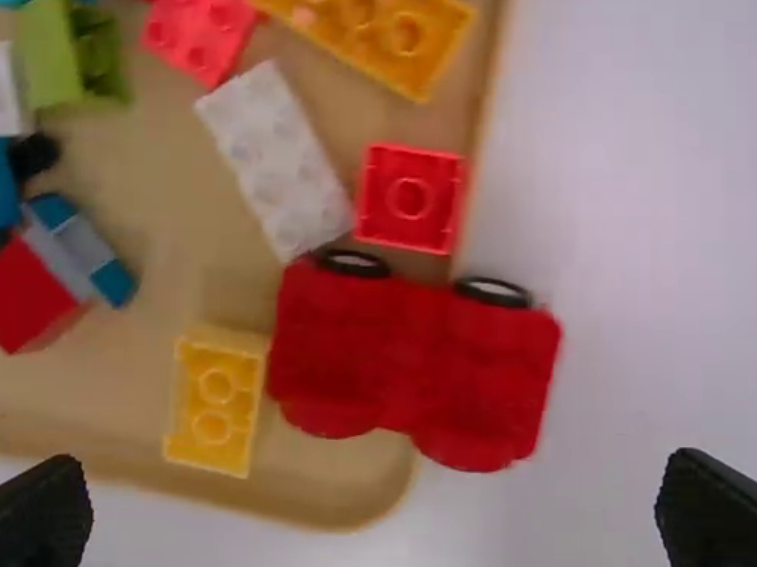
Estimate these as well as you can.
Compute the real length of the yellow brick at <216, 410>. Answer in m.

~0.052 m.

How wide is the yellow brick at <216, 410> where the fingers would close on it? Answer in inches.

~1.3 in.

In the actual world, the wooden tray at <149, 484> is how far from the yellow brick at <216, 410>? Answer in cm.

~5.6 cm.

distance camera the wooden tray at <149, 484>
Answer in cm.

~23.8 cm.

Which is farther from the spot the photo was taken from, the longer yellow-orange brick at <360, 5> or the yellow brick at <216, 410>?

The yellow brick.

